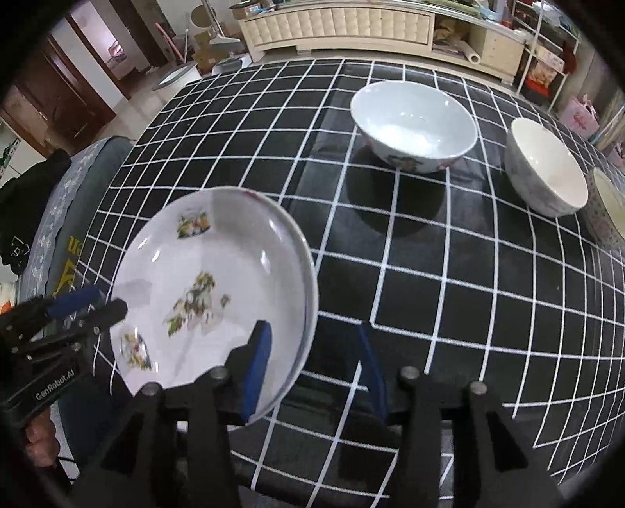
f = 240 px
Give me the depth of the spot at pixel (444, 346). Round it. 0.15 m
Give the 3D distance separating the spot at pixel (444, 346) and the spot at pixel (402, 382). Round it. 0.11 m
In the actual world, the spot at pixel (144, 151) is how far from the spot at pixel (452, 307)? Round it. 0.49 m
Estimate the camera's range to the spot at pixel (308, 335). Round it. 0.13 m
What's the 3D distance the spot at pixel (308, 335) to the spot at pixel (430, 261)? Round it. 0.12 m
Say which is nearer to the lens: the spot at pixel (452, 307) or the spot at pixel (275, 143). The spot at pixel (452, 307)
